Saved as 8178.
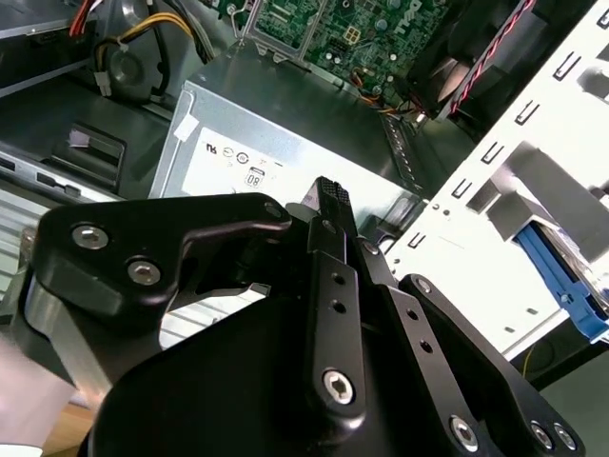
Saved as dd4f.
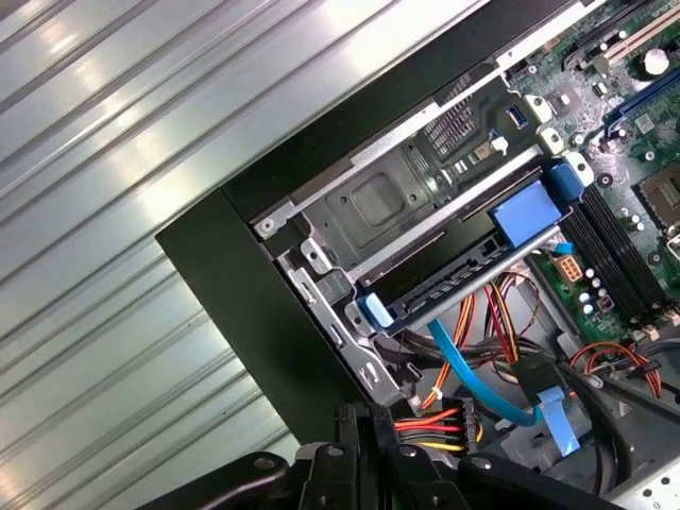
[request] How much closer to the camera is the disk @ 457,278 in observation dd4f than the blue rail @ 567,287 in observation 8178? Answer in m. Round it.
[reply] 0.09 meters
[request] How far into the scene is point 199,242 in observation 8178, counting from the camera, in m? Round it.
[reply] 0.09 meters
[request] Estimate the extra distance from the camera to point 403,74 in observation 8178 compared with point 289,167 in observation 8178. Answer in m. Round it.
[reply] 0.10 meters
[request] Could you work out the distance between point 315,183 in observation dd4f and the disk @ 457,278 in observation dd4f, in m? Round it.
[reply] 0.08 meters
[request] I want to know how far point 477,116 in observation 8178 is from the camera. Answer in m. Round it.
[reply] 0.18 meters
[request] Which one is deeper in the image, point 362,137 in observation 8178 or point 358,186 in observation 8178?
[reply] point 362,137 in observation 8178
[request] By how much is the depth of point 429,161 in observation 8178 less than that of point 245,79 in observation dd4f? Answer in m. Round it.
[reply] 0.10 meters
